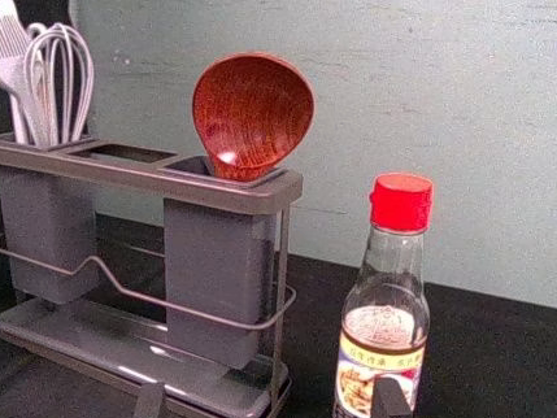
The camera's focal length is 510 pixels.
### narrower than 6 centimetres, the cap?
Yep.

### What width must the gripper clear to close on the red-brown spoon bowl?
Around 6.4 centimetres.

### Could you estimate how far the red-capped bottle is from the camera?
Around 25.1 centimetres.

